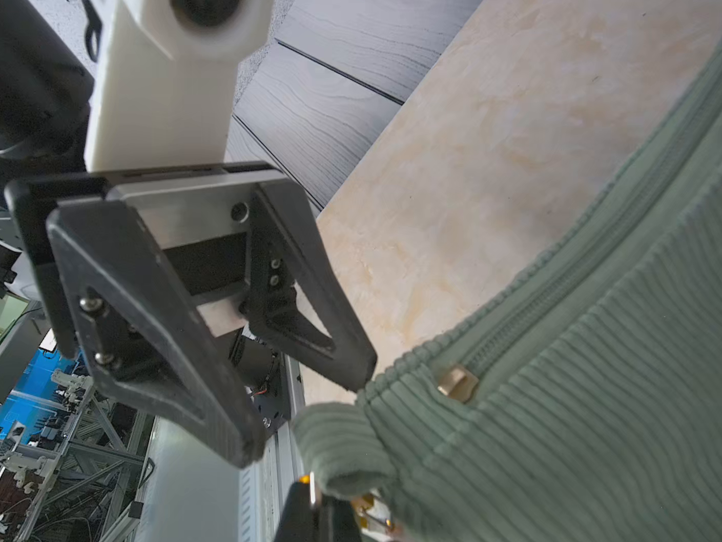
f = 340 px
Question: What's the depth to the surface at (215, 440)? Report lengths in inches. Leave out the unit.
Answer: 3.1

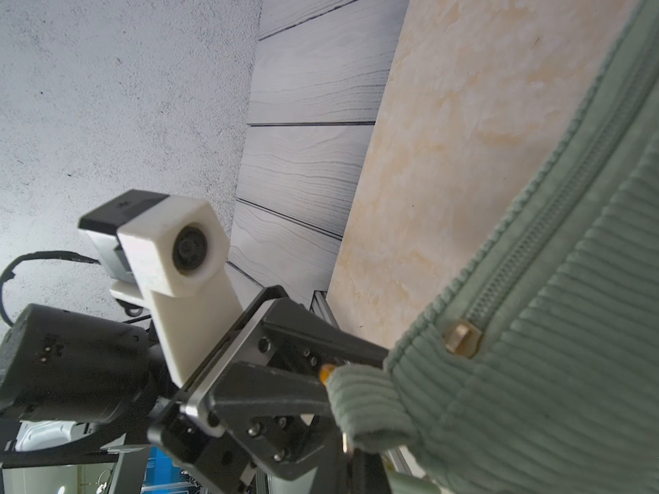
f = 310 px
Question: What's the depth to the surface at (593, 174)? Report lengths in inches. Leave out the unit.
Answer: 3.0

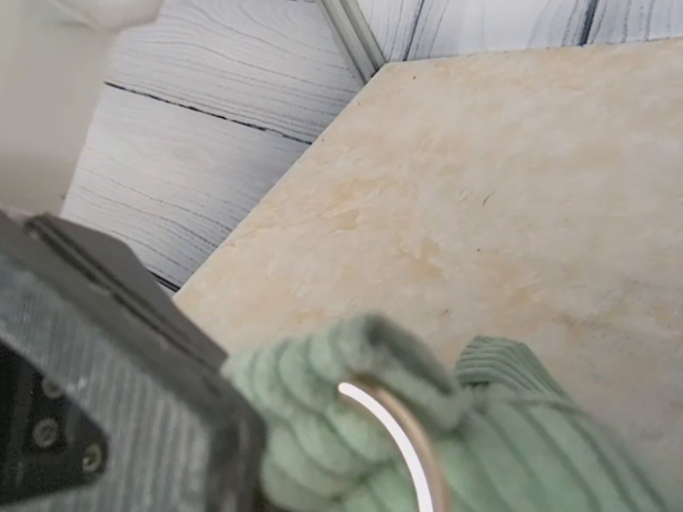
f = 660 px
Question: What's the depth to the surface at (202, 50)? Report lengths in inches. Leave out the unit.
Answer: 27.2

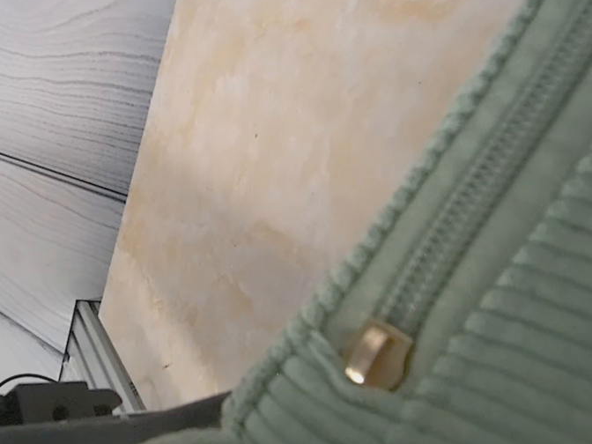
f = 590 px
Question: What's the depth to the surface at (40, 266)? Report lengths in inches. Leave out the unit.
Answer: 25.7

